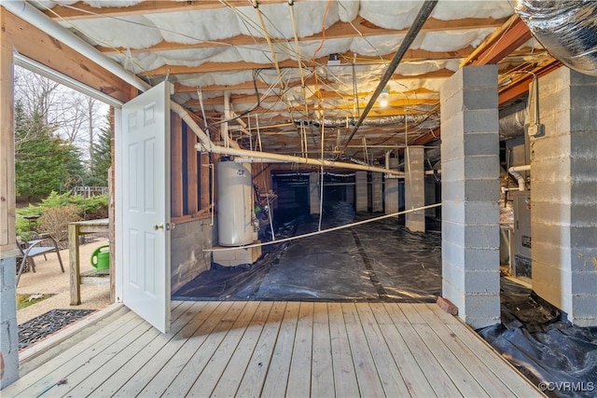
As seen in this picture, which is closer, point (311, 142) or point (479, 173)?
point (479, 173)

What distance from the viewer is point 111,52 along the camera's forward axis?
6.30 feet

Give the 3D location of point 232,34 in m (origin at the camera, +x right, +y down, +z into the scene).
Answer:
(-0.48, -1.20, 1.79)

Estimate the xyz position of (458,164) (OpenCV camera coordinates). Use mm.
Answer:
(1321, -285, 2027)

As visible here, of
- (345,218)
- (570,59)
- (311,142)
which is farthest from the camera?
(345,218)

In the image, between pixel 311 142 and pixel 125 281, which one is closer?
pixel 125 281

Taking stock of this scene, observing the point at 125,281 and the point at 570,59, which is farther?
the point at 125,281

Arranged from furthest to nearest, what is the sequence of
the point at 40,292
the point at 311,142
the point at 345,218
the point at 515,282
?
1. the point at 345,218
2. the point at 311,142
3. the point at 40,292
4. the point at 515,282

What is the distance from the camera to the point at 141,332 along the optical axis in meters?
1.85

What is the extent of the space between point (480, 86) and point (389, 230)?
4296mm

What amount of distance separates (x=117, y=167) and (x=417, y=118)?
368 cm

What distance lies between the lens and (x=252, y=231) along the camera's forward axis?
415cm

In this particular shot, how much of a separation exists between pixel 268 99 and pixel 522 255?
12.2 ft

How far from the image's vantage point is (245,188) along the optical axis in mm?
3988

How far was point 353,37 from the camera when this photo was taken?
5.83 ft

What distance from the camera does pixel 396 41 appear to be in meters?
1.87

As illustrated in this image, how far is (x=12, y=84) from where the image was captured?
4.69 ft

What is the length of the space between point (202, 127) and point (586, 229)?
430cm

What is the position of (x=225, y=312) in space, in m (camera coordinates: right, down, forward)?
(-0.63, 0.98, 2.12)

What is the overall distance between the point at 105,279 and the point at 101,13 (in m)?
2.76

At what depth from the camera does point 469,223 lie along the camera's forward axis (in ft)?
6.40

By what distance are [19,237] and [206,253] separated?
5138mm

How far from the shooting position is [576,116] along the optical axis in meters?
1.98
